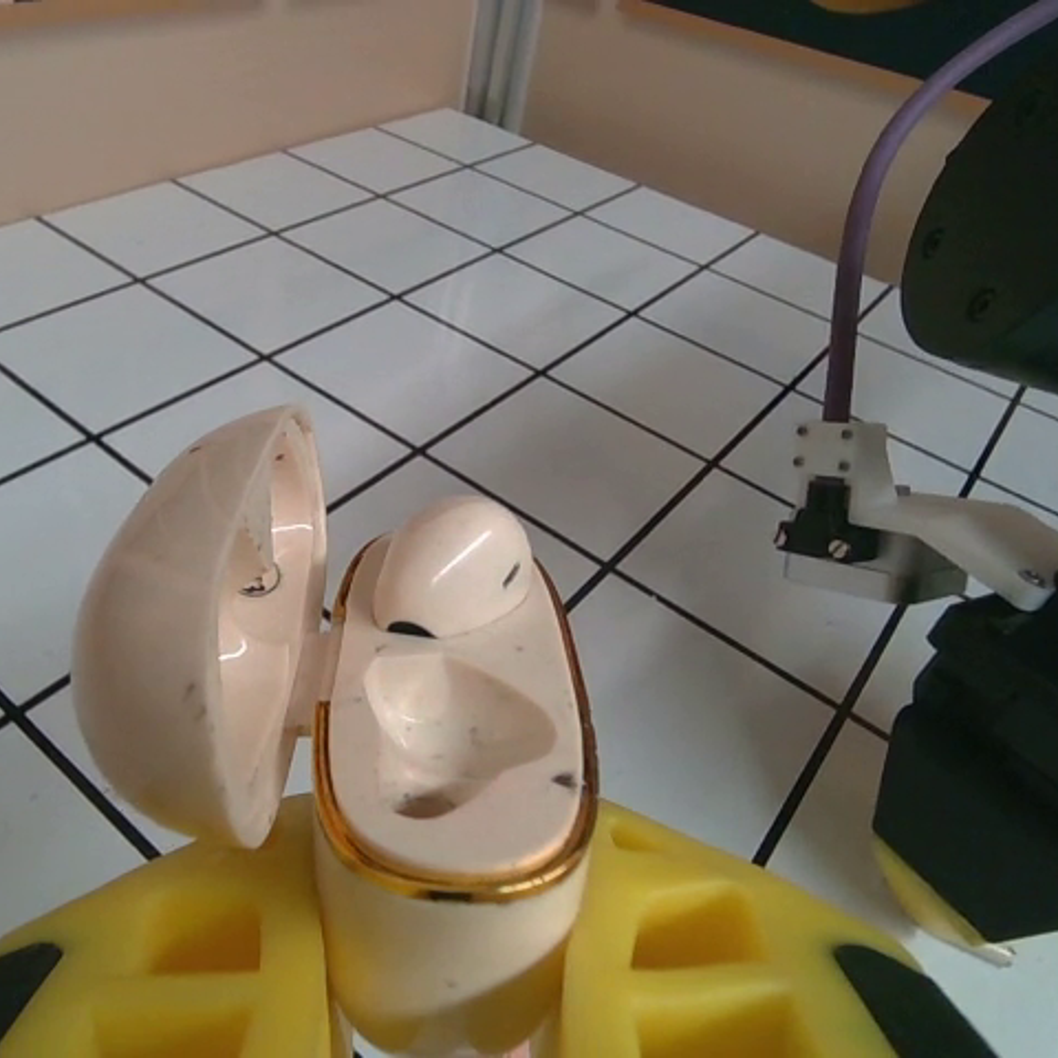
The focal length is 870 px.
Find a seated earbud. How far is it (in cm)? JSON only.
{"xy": [457, 567], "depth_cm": 8.2}
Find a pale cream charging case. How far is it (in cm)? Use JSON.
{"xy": [452, 739], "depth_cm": 7.5}
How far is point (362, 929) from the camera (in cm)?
6.3
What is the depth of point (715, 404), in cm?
45.4
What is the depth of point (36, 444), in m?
0.37
